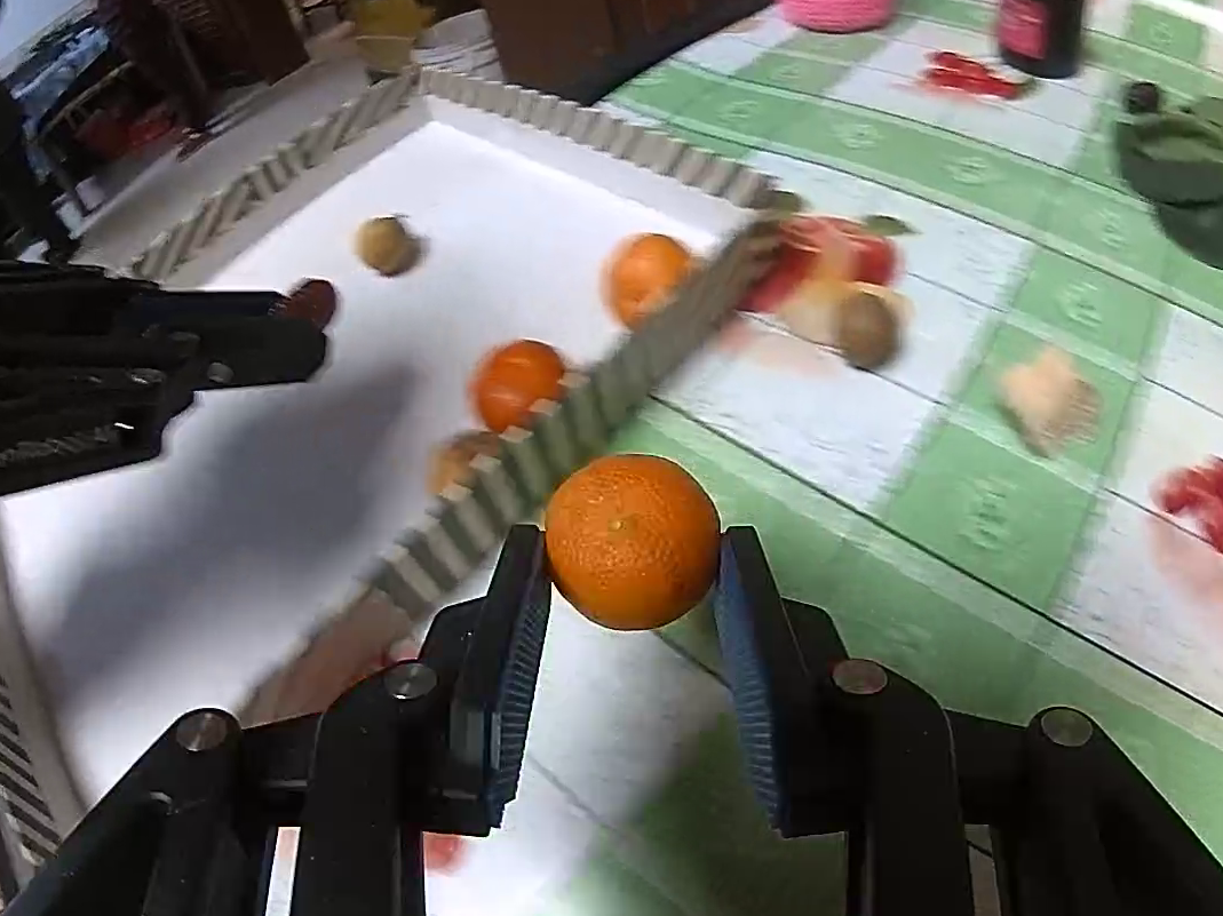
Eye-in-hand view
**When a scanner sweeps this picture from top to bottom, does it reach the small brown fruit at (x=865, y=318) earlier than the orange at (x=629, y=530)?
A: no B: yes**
B

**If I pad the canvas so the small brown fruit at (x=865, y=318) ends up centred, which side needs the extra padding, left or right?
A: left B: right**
B

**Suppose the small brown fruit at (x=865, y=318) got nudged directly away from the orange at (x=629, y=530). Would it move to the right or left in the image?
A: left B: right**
B

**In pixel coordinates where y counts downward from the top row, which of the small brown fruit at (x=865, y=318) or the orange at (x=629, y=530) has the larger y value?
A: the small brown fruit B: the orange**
B

